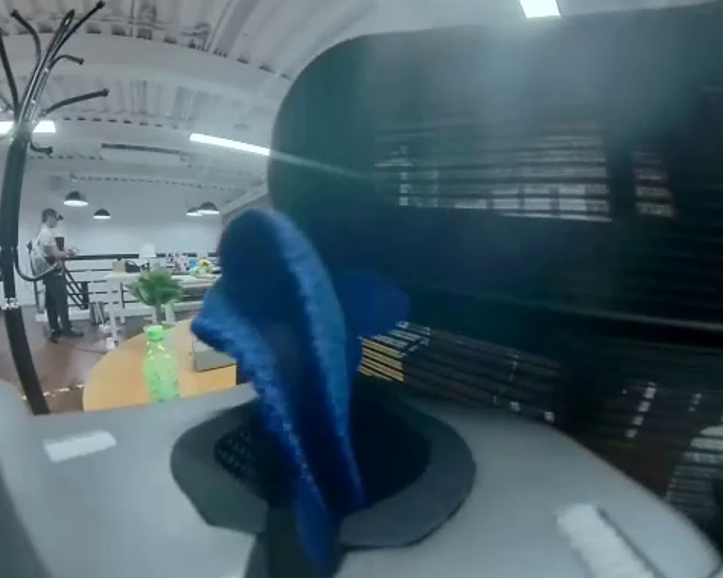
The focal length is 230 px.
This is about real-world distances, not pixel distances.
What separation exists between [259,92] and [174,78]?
857 millimetres

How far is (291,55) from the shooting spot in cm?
147.2

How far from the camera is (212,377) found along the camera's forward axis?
0.54 m

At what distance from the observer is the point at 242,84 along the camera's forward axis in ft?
5.05

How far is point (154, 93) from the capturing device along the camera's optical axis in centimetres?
147.4

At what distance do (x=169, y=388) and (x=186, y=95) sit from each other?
3.38 m

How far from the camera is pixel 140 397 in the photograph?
380mm

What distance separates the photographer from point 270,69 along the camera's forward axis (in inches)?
64.02

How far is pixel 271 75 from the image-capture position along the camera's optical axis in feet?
5.54

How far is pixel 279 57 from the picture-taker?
1.47 m

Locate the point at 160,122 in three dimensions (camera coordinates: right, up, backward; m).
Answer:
(-2.939, 2.446, -2.080)

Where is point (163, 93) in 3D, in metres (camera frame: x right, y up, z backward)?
(-2.328, 2.332, -1.538)

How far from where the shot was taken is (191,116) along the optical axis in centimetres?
216.1

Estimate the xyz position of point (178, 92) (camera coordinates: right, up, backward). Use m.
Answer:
(-2.134, 2.345, -1.614)
